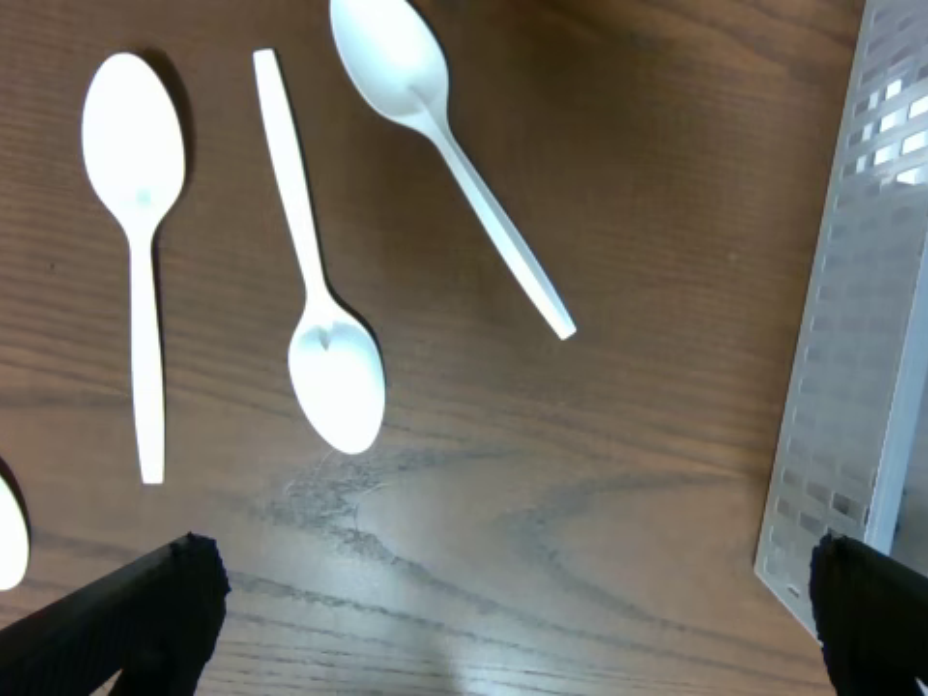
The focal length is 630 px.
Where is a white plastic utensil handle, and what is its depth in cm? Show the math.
Position in the image: (147, 347)
Endpoints: (142, 230), (151, 481)
Size in the image = √((151 − 142)² + (481 − 230)²) = 251 px
Physical size ≈ 10.3 cm
Depth = focal length × physical size / size in the image = 630 × 10.3 / 251 = 25.9 cm
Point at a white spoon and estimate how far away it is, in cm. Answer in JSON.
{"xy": [383, 37], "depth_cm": 25.4}
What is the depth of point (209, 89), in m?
0.25
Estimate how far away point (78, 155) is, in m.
0.25
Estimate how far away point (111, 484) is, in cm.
25.6
